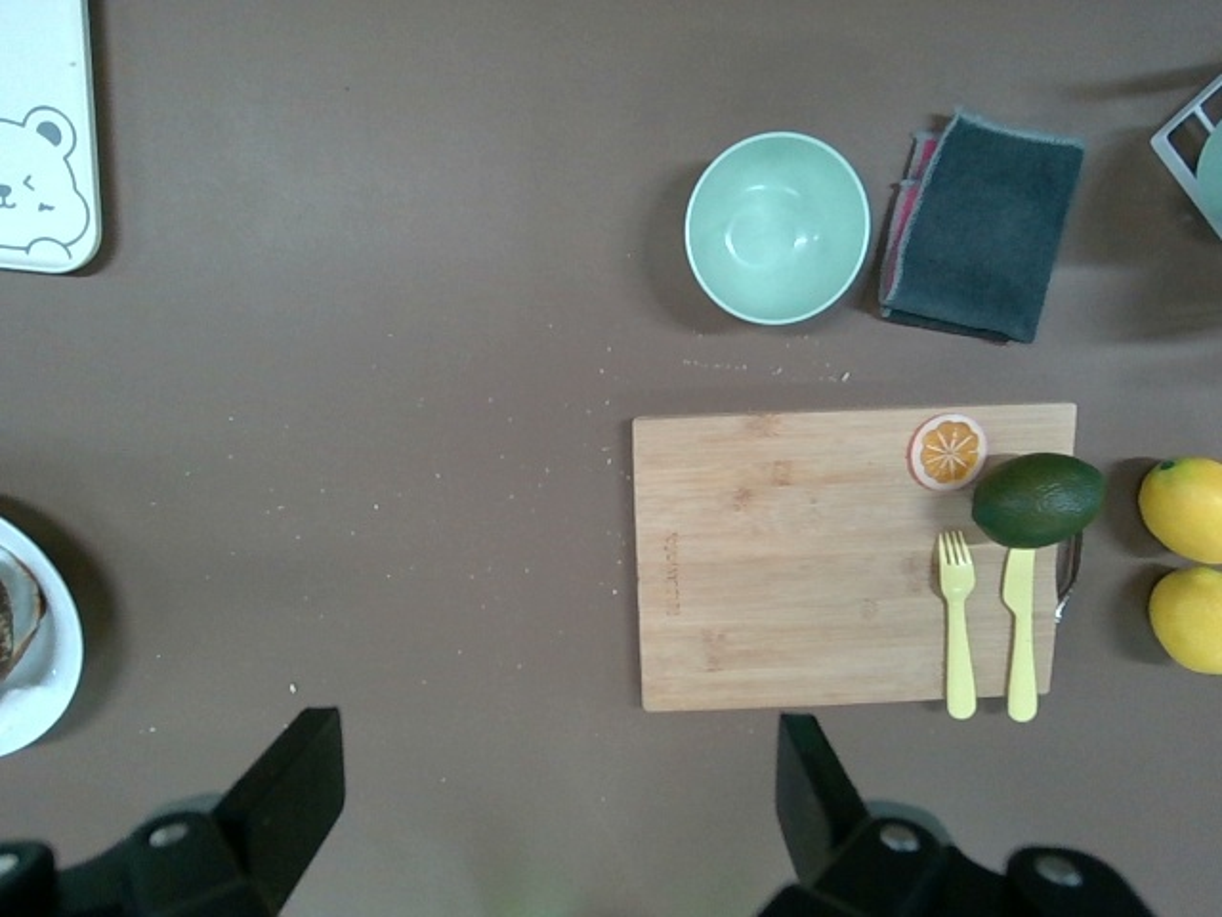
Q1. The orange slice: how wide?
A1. 5.6 cm

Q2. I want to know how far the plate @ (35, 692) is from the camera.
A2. 56.9 cm

